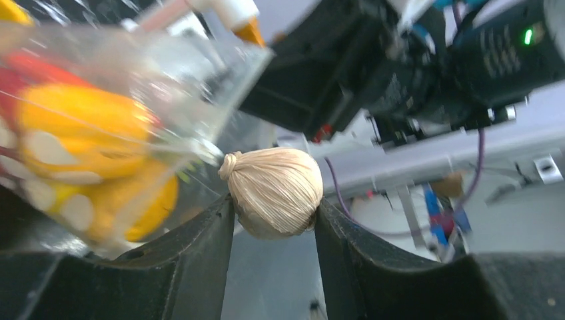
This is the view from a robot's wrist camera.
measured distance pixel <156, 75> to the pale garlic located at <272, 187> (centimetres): 10.9
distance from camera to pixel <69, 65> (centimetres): 18.9
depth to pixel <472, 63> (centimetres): 18.9
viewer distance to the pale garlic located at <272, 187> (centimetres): 12.8
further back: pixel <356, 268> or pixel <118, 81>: pixel <118, 81>
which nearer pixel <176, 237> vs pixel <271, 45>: pixel <176, 237>
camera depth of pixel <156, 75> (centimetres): 17.7
